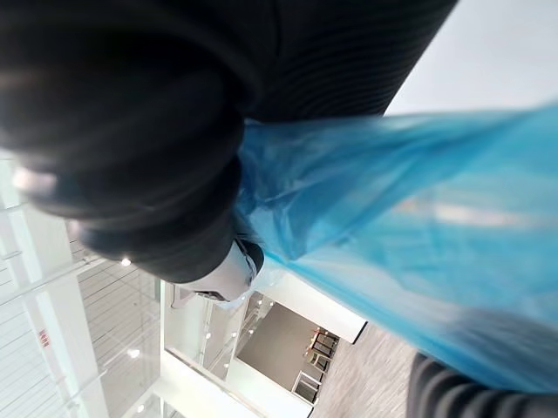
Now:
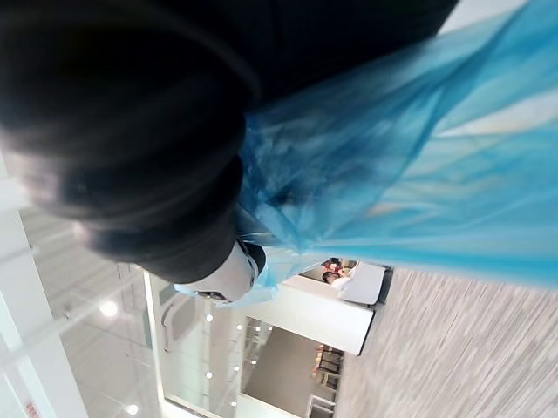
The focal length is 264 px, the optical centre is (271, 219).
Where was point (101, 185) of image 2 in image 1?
on the gripper
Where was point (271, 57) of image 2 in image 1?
on the gripper
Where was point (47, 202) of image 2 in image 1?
on the gripper
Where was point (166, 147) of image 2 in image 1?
on the gripper
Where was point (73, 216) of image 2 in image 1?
on the gripper
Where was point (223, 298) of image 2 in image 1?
on the gripper
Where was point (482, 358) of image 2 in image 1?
hidden
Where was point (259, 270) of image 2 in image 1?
on the gripper
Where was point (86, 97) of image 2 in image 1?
on the gripper
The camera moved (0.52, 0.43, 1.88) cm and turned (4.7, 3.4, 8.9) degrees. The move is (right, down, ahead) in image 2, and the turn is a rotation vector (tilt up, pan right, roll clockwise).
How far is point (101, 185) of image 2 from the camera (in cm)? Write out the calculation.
Match in image 1: it moves with the camera, so can't triangulate
Estimated depth: about 5.1 cm
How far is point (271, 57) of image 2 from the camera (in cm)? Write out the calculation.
Match in image 1: it moves with the camera, so can't triangulate
Estimated depth: about 5.2 cm
